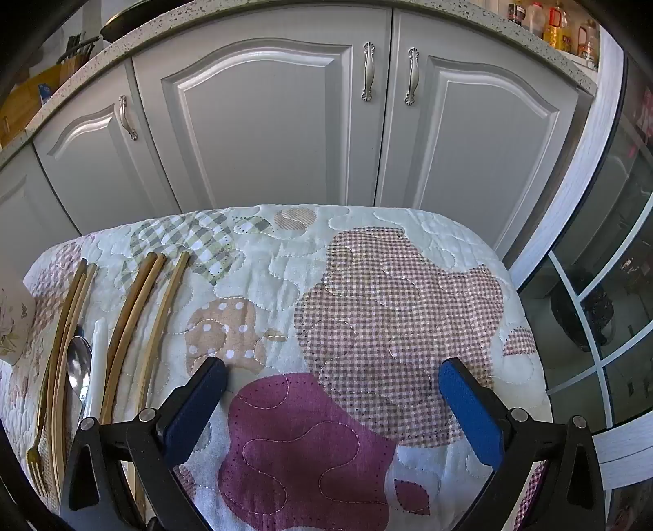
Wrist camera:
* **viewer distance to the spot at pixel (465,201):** 49.2 centimeters
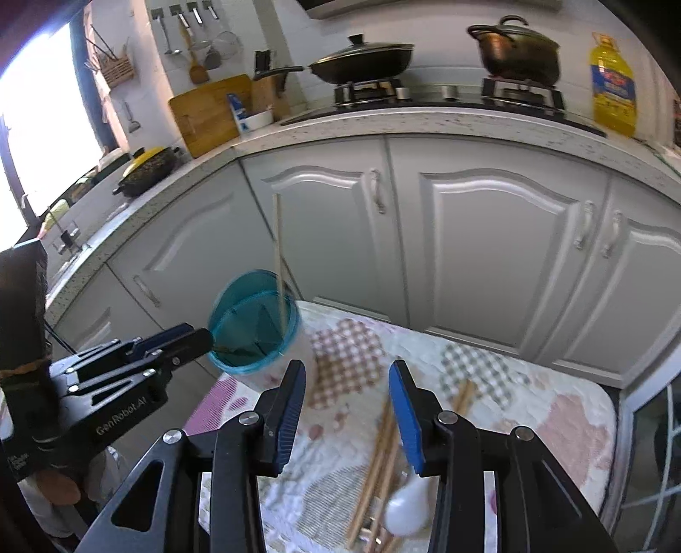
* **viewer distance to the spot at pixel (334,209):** 63.4 centimeters
